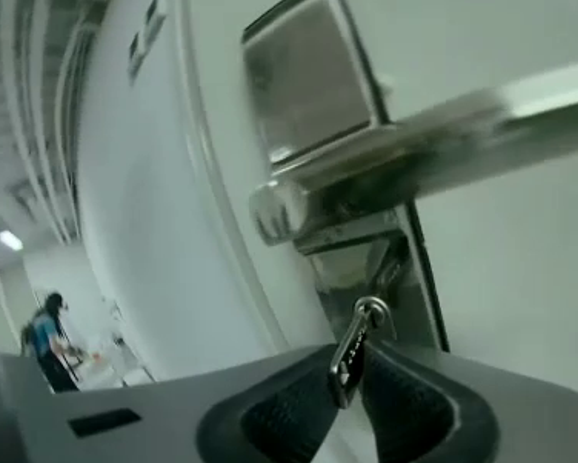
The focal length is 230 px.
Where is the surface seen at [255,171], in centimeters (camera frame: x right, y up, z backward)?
(-2.5, 4.4, -17.4)

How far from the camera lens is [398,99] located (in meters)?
0.101

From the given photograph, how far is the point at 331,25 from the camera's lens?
0.107m

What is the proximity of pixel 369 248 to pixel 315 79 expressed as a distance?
0.336 feet

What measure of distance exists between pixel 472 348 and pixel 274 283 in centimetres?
15.4

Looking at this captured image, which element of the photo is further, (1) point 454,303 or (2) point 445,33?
(1) point 454,303

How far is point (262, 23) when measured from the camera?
0.445 ft

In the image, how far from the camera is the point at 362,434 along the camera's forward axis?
0.628 feet

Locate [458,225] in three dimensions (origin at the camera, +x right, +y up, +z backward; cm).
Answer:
(8.7, 0.3, -9.9)

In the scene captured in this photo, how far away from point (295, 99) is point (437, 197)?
10.0 cm

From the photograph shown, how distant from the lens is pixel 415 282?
11.4 centimetres

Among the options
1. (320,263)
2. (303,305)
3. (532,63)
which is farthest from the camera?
(303,305)

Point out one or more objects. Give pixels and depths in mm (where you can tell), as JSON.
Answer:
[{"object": "lock plate", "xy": [389, 276], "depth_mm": 121}, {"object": "key", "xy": [349, 348]}]

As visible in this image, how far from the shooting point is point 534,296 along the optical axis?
0.080m

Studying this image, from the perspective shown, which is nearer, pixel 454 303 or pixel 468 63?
pixel 468 63

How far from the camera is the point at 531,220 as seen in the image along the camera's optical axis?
0.248 ft

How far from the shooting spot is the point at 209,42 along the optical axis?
0.179 m

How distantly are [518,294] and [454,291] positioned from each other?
0.124 feet
